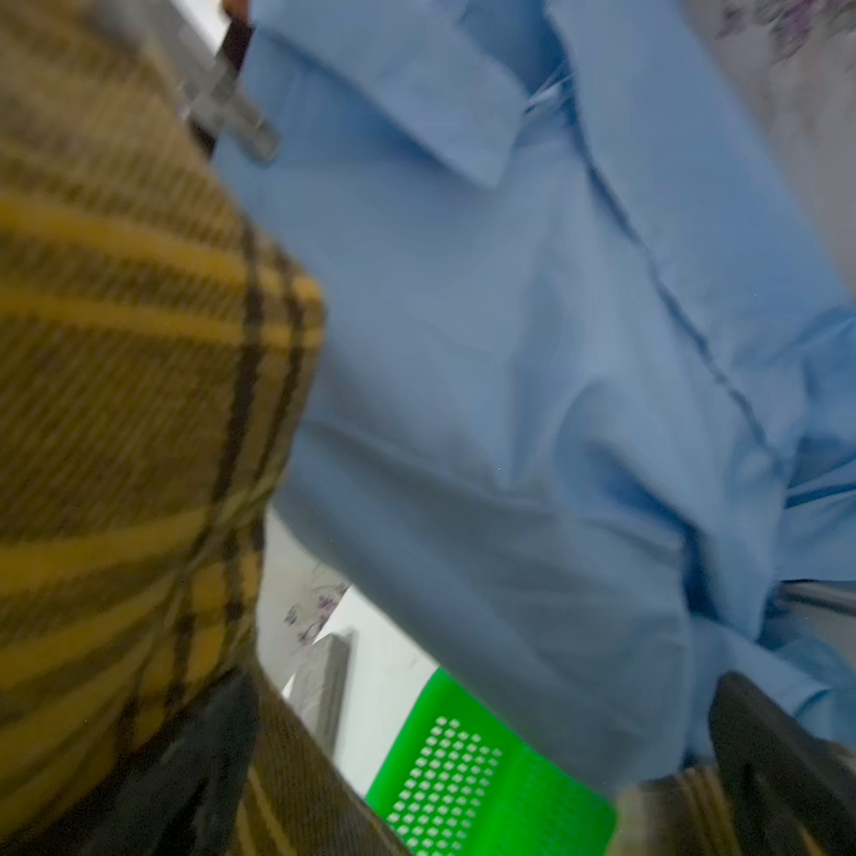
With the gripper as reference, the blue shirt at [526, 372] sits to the right.
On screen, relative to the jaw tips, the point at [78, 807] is lower.
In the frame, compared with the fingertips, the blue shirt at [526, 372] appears higher.
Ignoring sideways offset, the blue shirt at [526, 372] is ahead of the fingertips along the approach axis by 0.130 meters.
